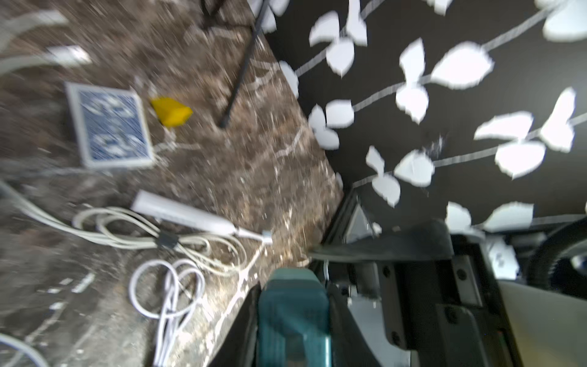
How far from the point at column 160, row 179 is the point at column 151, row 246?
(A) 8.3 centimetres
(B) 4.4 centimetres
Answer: (A) 8.3 centimetres
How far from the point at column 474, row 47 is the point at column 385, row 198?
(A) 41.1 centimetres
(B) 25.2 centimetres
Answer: (A) 41.1 centimetres
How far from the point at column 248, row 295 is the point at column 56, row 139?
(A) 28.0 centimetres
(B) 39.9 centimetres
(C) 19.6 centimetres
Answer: (A) 28.0 centimetres
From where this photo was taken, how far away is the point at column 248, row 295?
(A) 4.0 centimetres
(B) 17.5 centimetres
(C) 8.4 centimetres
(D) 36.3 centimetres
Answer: (C) 8.4 centimetres
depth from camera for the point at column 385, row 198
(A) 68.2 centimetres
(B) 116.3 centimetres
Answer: (A) 68.2 centimetres
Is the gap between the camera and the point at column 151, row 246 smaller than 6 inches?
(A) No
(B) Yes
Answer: (A) No
